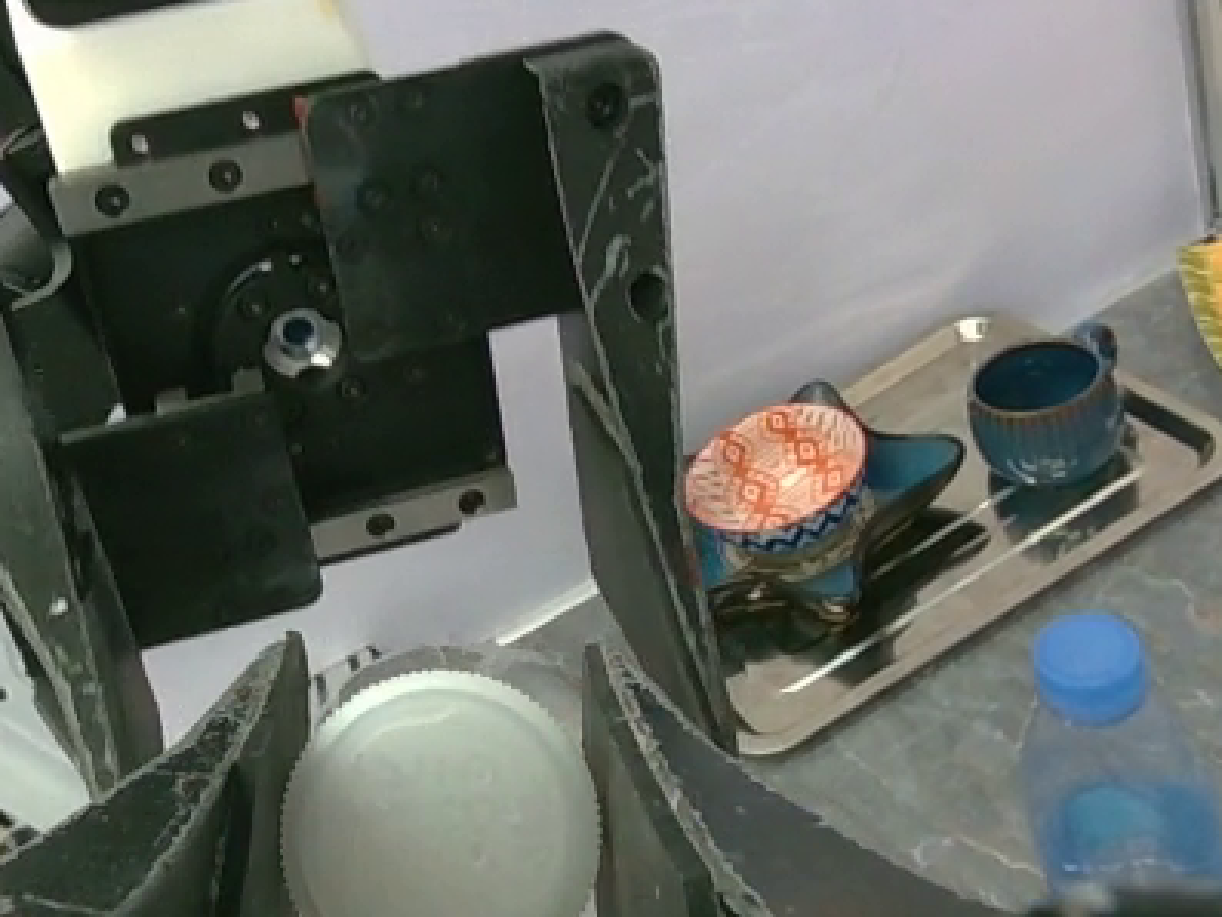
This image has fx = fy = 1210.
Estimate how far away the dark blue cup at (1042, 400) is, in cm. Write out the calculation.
Physical span ≈ 9.0 cm
Endpoints: (1029, 343), (1062, 484)
Apparent span = √((1062 − 1029)² + (484 − 343)²) = 145 px
Distance = focal length × physical span ÷ apparent span = 1210 × 9.0 ÷ 145 = 75.1 cm
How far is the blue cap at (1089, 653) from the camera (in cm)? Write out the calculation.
Physical span ≈ 3.6 cm
Endpoints: (1089, 613), (1089, 724)
Apparent span = 724 − 613 = 111 px
Distance = focal length × physical span ÷ apparent span = 1210 × 3.6 ÷ 111 = 39.2 cm
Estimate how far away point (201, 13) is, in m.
0.205
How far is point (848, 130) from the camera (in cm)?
79.7
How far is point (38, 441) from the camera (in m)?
0.194
